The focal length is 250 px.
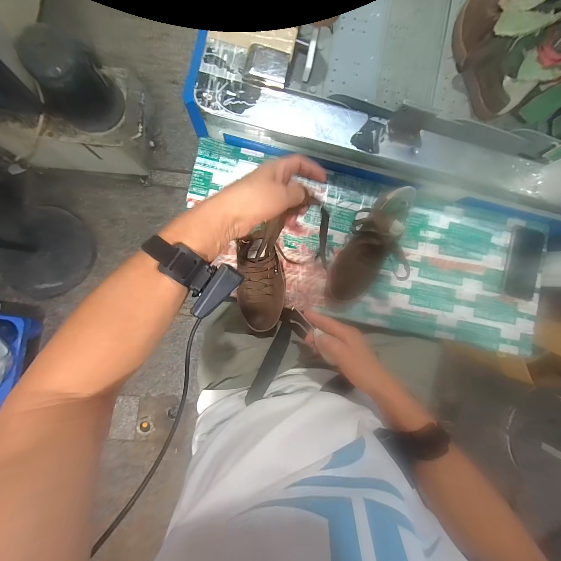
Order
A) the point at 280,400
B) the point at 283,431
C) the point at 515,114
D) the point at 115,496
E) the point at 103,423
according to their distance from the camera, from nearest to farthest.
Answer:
the point at 103,423, the point at 283,431, the point at 280,400, the point at 515,114, the point at 115,496

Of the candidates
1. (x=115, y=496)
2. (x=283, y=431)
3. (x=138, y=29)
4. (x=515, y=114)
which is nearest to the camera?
(x=283, y=431)

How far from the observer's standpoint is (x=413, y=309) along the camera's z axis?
552mm

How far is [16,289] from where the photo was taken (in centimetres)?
108.7

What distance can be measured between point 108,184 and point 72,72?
485mm

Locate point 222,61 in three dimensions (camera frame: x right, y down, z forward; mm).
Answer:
(-106, -402, 455)

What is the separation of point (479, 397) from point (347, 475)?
1.682 metres

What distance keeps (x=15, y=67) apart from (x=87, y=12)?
758 millimetres

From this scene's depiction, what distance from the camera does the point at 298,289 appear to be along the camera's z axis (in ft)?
1.748

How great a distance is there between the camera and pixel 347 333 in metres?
0.387

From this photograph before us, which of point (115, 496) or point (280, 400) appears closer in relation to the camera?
point (280, 400)

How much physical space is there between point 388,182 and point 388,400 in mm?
455

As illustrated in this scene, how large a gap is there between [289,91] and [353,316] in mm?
470

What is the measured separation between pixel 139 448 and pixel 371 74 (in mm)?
1641

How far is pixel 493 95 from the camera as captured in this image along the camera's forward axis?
0.494 meters

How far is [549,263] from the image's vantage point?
0.620 m

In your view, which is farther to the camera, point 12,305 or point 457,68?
point 12,305

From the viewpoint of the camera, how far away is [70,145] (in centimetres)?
95.8

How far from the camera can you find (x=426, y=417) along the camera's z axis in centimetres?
34.5

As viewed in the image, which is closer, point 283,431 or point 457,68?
point 283,431

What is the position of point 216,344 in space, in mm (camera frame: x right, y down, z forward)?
(-120, 120, 468)

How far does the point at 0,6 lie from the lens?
0.949 m

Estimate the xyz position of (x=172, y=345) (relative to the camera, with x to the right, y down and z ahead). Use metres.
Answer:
(-0.501, 0.299, 1.147)
